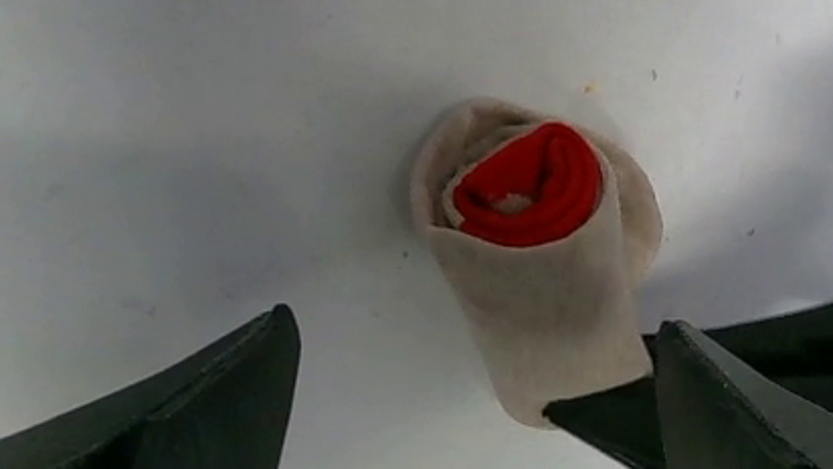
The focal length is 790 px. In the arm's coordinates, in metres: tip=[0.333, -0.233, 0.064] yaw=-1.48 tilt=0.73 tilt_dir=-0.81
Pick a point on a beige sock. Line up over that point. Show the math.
Beige sock: pixel (540, 255)
Where the gripper would land: (355, 231)
Offset right in the image: about 0.023 m
Offset up in the image: about 0.005 m (measured parallel to the ground, though from here the point appears below the landing spot)
Image right, in the arm's axes = (cos(yaw), sin(yaw)) = (cos(-1.48), sin(-1.48)) = (0.091, -0.996)
Image up, in the arm's axes = (-sin(yaw), cos(yaw)) = (0.996, 0.091)
Move = offset right * image right + offset up * image up = 0.023 * (0.091, -0.996) + 0.005 * (0.996, 0.091) = (0.007, -0.022) m
Target = tip + move = (0.333, -0.233) + (0.007, -0.022) = (0.340, -0.255) m
Length of the move = sqrt(0.007^2 + (-0.022)^2) = 0.023 m
Lined up to begin with (within 0.02 m)? 0.023 >= 0.02, so no
